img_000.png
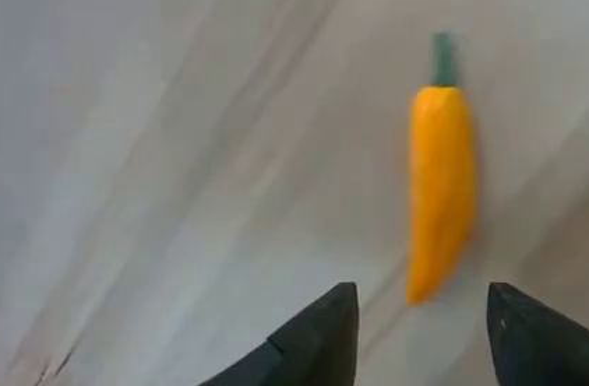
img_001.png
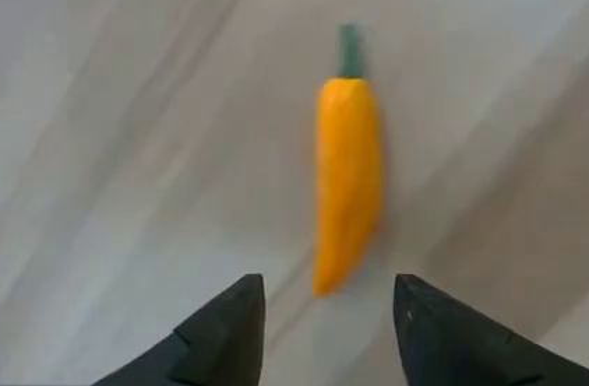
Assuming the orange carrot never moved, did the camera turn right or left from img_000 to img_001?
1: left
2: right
2
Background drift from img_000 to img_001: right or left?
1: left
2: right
1
